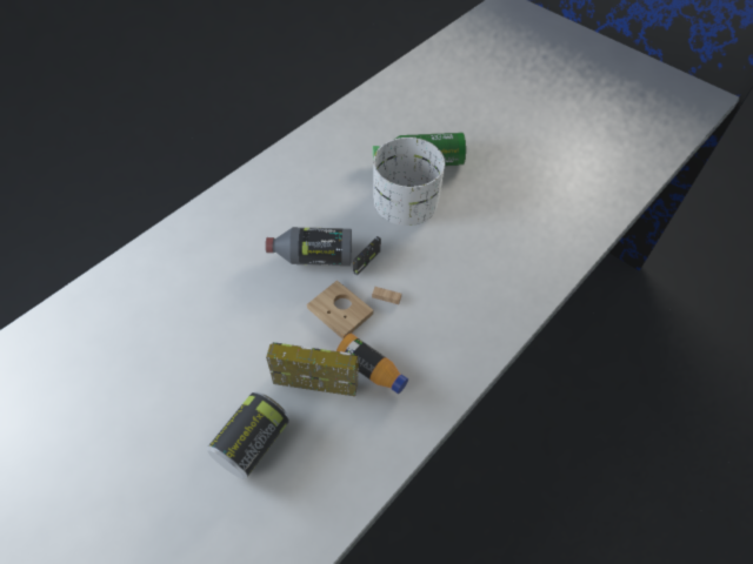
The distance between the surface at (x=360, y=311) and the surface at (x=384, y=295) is 5 cm.
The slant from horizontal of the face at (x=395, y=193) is 90 deg.
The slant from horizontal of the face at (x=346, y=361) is 0 deg.
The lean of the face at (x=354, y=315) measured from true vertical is 89 deg.
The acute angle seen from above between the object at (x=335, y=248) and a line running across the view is 1 deg.
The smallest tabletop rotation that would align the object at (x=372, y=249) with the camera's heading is 36 deg.
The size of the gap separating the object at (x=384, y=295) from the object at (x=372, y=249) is 5 cm.
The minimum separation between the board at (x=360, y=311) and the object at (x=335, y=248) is 3 cm.
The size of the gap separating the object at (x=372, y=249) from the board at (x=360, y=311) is 4 cm.
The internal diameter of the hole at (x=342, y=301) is 3 cm.
